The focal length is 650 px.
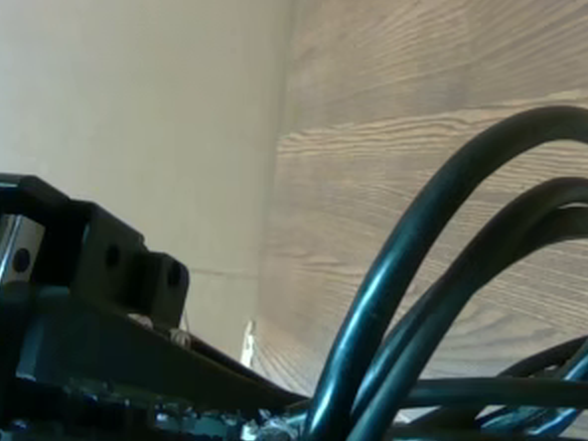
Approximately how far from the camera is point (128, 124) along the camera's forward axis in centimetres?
91.5

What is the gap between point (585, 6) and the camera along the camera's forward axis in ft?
1.408

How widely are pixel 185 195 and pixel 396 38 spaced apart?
0.409 meters

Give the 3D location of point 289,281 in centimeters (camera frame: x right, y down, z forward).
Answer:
(-0.4, 8.3, 89.0)

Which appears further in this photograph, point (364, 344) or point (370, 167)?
point (370, 167)

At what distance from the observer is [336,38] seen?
2.750 ft

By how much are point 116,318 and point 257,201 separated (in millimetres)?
855

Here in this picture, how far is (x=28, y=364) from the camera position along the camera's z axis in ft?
0.448

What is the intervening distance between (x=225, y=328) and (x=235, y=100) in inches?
13.49

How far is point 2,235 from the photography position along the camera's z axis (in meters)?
0.155

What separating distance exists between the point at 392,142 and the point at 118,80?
0.431 m

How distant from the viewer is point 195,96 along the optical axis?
0.946 metres

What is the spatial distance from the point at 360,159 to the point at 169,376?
0.607m

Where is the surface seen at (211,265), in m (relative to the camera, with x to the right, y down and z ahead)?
(-0.119, 0.067, 0.974)

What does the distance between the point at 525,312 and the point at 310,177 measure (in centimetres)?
45.3

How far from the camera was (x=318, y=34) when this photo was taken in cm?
89.4

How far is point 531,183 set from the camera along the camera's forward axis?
1.492ft

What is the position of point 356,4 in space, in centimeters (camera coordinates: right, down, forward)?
(7.9, -26.5, 78.9)

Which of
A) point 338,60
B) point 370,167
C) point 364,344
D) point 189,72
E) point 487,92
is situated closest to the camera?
point 364,344

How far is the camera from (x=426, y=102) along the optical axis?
611mm

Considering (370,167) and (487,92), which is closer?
(487,92)

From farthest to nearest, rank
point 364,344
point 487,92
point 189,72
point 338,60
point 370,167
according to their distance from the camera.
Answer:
point 189,72 → point 338,60 → point 370,167 → point 487,92 → point 364,344

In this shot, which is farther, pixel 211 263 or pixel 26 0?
pixel 211 263
